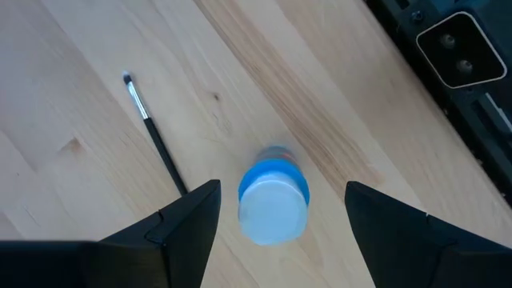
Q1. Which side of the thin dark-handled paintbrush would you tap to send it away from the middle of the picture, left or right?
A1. right

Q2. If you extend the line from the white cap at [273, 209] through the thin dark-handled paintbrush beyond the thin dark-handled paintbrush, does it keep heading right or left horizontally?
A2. left

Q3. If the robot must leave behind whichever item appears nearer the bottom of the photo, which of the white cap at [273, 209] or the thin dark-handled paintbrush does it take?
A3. the thin dark-handled paintbrush

